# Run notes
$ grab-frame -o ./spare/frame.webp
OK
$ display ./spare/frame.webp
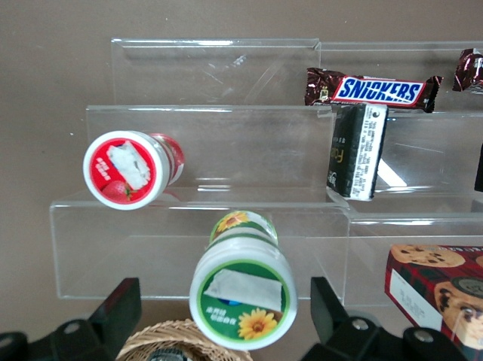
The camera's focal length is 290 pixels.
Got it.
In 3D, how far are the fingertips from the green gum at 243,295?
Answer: roughly 16 millimetres
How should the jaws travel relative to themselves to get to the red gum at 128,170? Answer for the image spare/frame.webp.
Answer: left: 69 millimetres, then up: 55 millimetres, then forward: 47 millimetres
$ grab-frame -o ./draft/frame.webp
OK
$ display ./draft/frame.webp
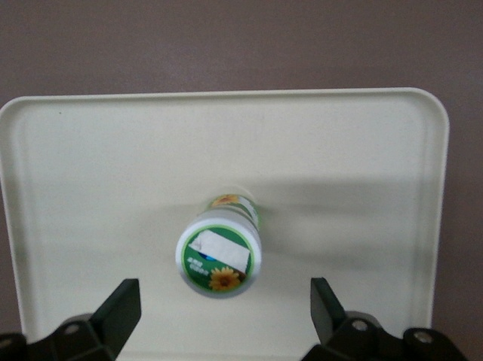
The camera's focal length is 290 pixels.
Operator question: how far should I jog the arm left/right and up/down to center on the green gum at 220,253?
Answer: left: 5 millimetres, then up: 9 millimetres
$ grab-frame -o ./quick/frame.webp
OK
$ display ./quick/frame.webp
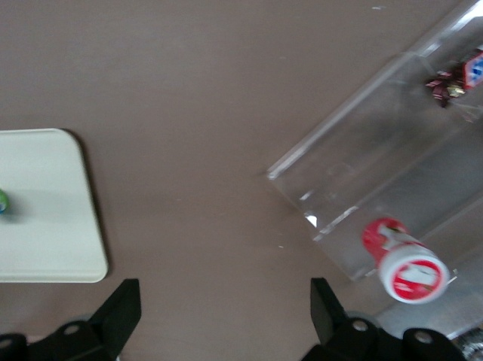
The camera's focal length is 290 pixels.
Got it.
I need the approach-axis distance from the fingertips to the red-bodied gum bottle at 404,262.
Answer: roughly 105 millimetres
